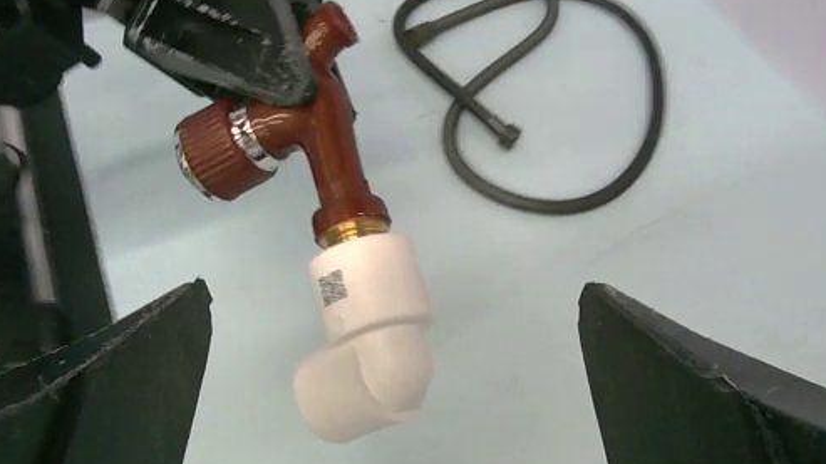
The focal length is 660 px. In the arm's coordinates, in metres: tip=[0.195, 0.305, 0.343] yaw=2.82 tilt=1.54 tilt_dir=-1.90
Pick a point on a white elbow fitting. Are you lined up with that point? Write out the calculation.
White elbow fitting: at (361, 386)
Where the gripper would land, going straight down: (383, 402)
Error right in the picture ≈ -0.007 m
Error up in the picture ≈ 0.004 m
Picture right, in the arm's axes = (cos(yaw), sin(yaw)) = (cos(2.82), sin(2.82)) = (-0.949, 0.316)
Picture up, in the arm's axes = (-sin(yaw), cos(yaw)) = (-0.316, -0.949)
Move = error right * picture right + error up * picture up = -0.007 * (-0.949, 0.316) + 0.004 * (-0.316, -0.949) = (0.005, -0.006) m
Target = tip + move = (0.195, 0.305) + (0.005, -0.006) = (0.200, 0.299) m
Length of the move = sqrt(0.005^2 + (-0.006)^2) = 0.008 m
Lined up (within 0.02 m)? 0.008 < 0.02, so yes
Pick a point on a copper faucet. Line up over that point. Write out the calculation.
Copper faucet: at (233, 143)
Where the gripper would land, going straight down: (383, 402)
Error right in the picture ≈ -0.059 m
Error up in the picture ≈ 0.097 m
Picture right, in the arm's axes = (cos(yaw), sin(yaw)) = (cos(2.82), sin(2.82)) = (-0.949, 0.316)
Picture up, in the arm's axes = (-sin(yaw), cos(yaw)) = (-0.316, -0.949)
Move = error right * picture right + error up * picture up = -0.059 * (-0.949, 0.316) + 0.097 * (-0.316, -0.949) = (0.025, -0.111) m
Target = tip + move = (0.195, 0.305) + (0.025, -0.111) = (0.220, 0.194) m
Length of the move = sqrt(0.025^2 + (-0.111)^2) = 0.114 m
Already lined up (within 0.02 m)? 0.114 >= 0.02, so no
